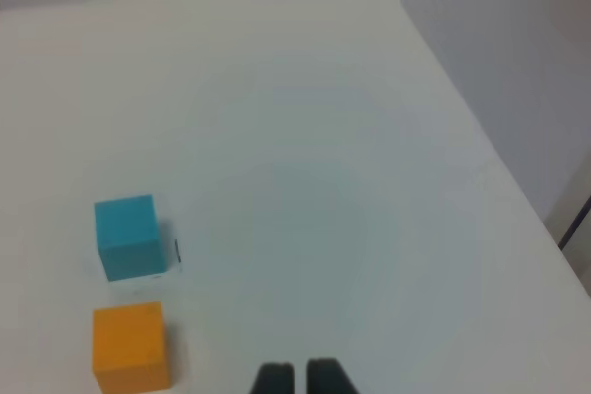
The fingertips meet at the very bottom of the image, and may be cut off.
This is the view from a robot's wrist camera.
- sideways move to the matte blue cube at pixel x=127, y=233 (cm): left by 9.2
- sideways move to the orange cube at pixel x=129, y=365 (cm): left by 8.0
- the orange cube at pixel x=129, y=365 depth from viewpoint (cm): 34.9
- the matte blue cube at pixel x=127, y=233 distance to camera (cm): 40.3
